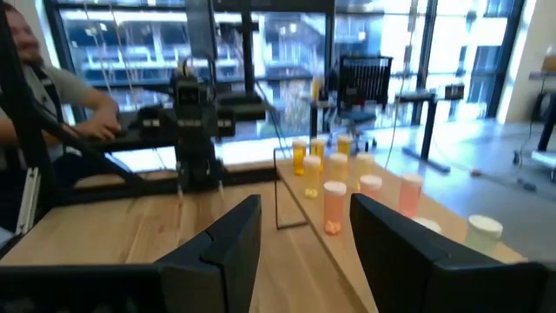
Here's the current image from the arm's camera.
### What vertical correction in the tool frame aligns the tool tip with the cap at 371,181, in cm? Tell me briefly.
Go 9 cm down.

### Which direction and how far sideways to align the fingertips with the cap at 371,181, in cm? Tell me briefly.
From here, 9 cm to the right.

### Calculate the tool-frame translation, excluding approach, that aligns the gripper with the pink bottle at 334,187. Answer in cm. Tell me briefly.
You'd move 5 cm to the right and 9 cm down.

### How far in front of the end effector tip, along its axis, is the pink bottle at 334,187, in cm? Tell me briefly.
About 20 cm along the axis.

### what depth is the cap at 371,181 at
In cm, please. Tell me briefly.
I'd say 34 cm.

